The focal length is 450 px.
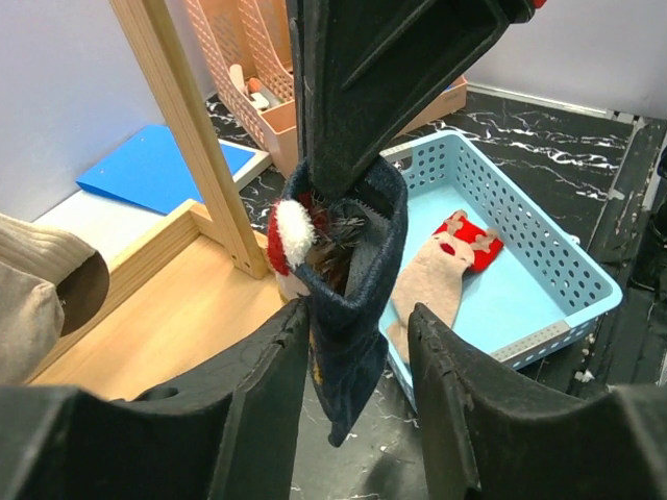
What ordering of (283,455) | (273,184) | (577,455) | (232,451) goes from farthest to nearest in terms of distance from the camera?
(273,184), (283,455), (232,451), (577,455)

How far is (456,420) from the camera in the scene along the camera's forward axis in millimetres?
68

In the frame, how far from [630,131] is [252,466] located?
763mm

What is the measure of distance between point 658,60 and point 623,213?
0.918 ft

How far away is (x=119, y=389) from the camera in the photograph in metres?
0.48

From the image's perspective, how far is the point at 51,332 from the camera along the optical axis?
0.872 feet

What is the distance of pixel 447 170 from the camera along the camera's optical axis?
0.59 m

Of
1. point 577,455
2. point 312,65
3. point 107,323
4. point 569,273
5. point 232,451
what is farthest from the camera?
point 107,323

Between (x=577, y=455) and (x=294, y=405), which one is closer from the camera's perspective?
(x=577, y=455)

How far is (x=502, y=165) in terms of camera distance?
2.077 feet

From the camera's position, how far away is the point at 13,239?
11.38 inches

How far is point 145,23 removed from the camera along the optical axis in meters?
0.32

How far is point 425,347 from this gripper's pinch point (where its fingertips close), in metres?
0.05

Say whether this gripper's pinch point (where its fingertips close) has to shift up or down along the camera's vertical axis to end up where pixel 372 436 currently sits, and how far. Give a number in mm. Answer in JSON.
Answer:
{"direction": "down", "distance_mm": 153}

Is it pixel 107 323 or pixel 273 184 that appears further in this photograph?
pixel 273 184

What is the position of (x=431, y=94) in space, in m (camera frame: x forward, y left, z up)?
(0.143, -0.032, 0.050)

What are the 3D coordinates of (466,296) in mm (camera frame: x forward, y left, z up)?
(493, -149, -52)

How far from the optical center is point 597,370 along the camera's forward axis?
1.383 ft

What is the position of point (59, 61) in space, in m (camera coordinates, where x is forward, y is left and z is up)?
(0.651, 0.380, 0.262)

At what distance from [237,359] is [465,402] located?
1.84 inches

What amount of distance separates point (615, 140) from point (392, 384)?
19.79 inches

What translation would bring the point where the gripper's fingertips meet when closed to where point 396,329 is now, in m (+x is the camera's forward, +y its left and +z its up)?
(0.314, -0.058, -0.064)

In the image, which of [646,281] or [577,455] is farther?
[646,281]

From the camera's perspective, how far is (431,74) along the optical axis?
5.63 inches

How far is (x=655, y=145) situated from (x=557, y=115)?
0.483 feet

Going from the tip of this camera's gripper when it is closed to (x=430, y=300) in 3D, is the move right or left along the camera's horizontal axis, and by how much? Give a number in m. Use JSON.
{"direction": "right", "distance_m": 0.099}

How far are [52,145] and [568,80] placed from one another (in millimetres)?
818
